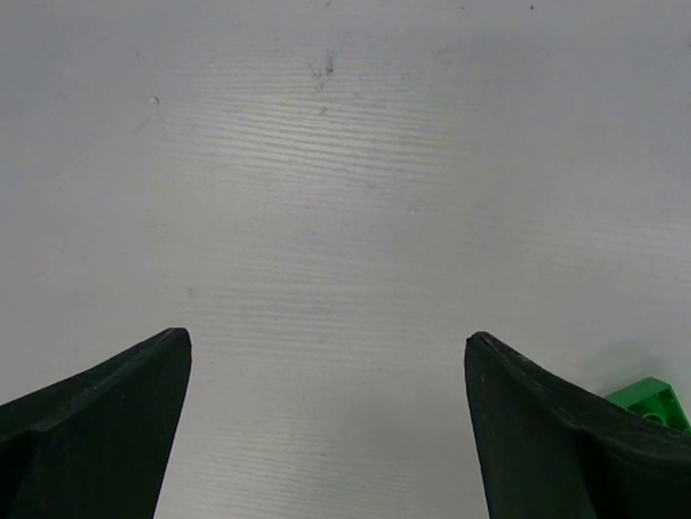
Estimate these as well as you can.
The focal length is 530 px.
Q1. 26 inches — is the surface at 65,58 closer than that to the camera?
A1. Yep

Q2. 20 inches — is the surface at 132,111 closer than that to the camera?
A2. Yep

Q3. 5 inches — is the surface at 329,72 closer than that to the camera?
A3. Nope

Q4. 10 inches — is the surface at 515,504 closer than that to the camera?
A4. Yep

Q5. 19 inches — is the surface at 430,97 closer than that to the camera?
A5. Yep

